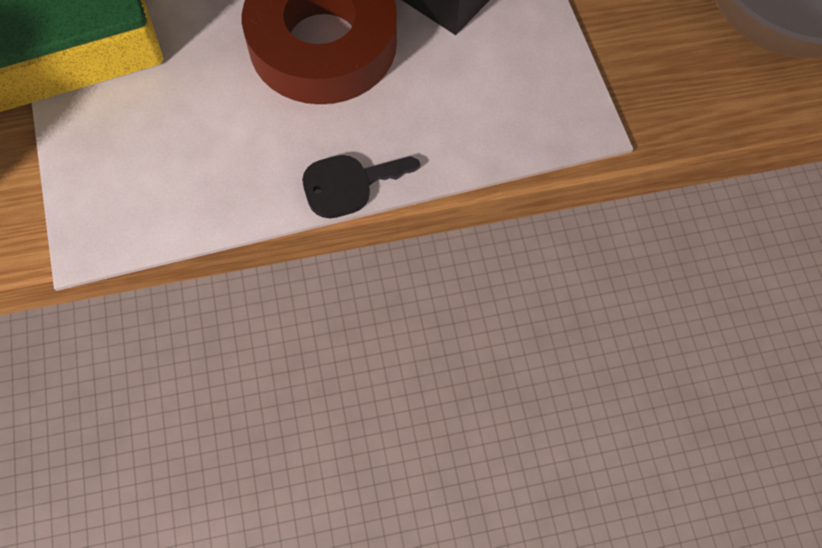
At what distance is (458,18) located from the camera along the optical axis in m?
0.365

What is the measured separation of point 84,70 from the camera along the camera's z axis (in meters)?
0.349

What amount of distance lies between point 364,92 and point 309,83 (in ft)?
0.092

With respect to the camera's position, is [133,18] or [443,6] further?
[443,6]

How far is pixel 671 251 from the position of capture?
117.3cm

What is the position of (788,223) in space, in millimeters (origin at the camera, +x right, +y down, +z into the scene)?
(561, -74, 1193)

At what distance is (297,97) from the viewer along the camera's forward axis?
0.356m

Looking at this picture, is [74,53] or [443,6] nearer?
[74,53]

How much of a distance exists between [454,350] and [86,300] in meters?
0.521

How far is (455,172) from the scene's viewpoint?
13.68 inches

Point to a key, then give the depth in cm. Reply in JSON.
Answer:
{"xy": [348, 182], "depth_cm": 34.0}

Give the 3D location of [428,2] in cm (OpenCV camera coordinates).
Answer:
(0.8, -12.5, 36.9)

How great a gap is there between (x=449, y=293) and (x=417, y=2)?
78.4 cm

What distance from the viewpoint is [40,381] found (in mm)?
1085

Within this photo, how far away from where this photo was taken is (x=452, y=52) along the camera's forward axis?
0.371 metres

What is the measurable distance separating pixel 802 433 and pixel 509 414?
1.292ft

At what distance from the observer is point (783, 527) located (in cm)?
102.9

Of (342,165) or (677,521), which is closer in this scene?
(342,165)
